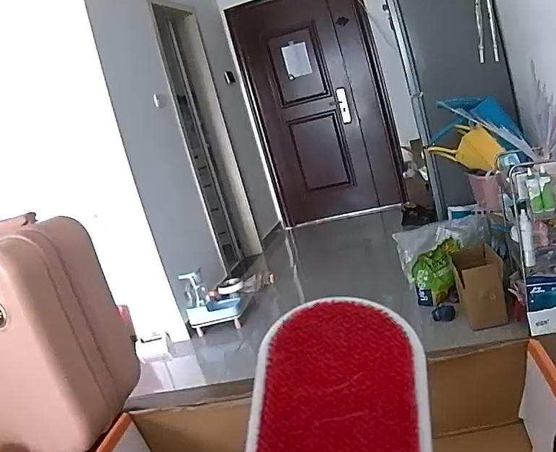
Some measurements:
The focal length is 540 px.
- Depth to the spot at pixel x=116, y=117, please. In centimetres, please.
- It's roughly 274.6 cm from the lens.
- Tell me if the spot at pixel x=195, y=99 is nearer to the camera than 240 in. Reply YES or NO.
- YES.
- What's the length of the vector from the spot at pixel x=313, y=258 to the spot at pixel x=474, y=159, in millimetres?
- The distance is about 1670 mm.
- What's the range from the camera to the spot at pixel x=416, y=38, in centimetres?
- Looks like 274.3 cm.
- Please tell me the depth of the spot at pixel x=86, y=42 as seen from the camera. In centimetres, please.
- That's 263.5 cm.
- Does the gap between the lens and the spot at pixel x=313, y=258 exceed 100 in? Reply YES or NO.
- YES.
